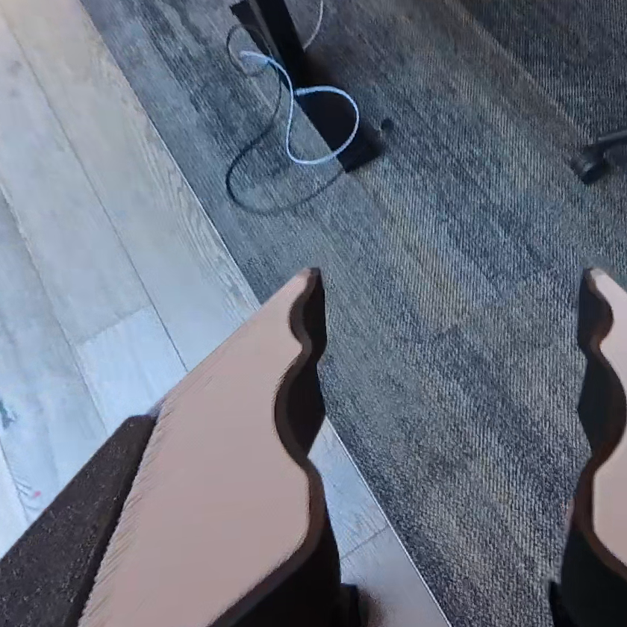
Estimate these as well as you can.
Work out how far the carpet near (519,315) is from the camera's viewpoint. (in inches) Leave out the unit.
40.1
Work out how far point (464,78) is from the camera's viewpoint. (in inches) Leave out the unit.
50.0
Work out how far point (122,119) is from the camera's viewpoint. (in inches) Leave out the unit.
58.0
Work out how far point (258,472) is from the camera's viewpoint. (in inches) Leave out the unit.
3.3
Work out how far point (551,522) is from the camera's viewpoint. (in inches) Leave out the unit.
34.0
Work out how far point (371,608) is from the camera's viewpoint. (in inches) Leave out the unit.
35.4
